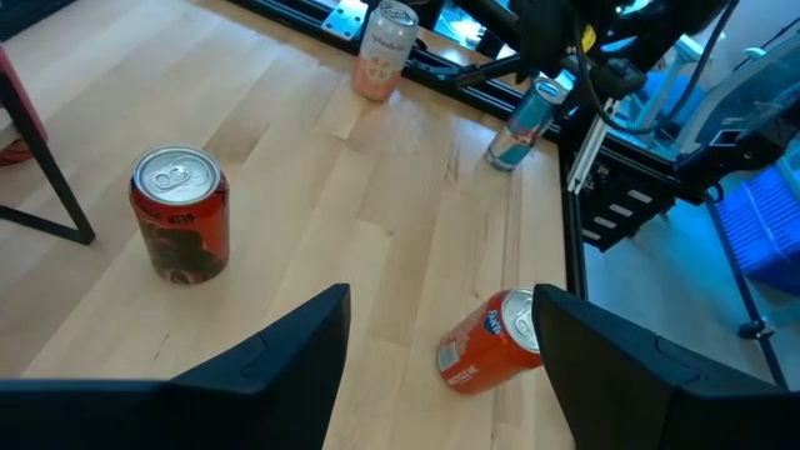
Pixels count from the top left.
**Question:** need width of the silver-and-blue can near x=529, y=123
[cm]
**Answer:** 4.5 cm.

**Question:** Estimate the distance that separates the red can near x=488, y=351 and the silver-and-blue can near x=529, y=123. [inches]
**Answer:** 13.2 in.

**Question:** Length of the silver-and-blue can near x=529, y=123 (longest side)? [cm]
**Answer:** 14.0 cm.

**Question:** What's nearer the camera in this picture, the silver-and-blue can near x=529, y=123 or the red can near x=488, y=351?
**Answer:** The red can.

